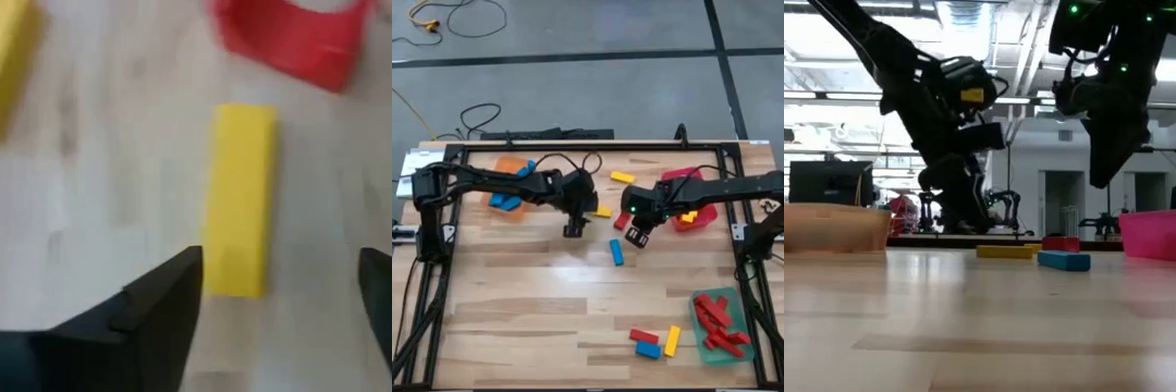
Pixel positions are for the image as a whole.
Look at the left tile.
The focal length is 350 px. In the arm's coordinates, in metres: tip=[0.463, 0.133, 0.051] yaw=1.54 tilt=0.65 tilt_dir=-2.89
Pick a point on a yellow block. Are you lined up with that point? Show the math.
Yellow block: pixel (240, 196)
Spot straight below the gripper: (294, 270)
Gap right in the picture ≈ -0.019 m
Gap up in the picture ≈ 0.027 m
Picture right, in the arm's axes = (cos(yaw), sin(yaw)) = (cos(1.54), sin(1.54)) = (0.031, 1.000)
Picture up, in the arm's axes = (-sin(yaw), cos(yaw)) = (-1.000, 0.031)
Move = gap right * picture right + gap up * picture up = -0.019 * (0.031, 1.000) + 0.027 * (-1.000, 0.031) = (-0.028, -0.018) m
New position = tip + move = (0.463, 0.133) + (-0.028, -0.018) = (0.435, 0.115) m
Length of the move = sqrt((-0.028)^2 + (-0.018)^2) = 0.033 m
Lined up (within 0.02 m)? 0.033 >= 0.02, so no
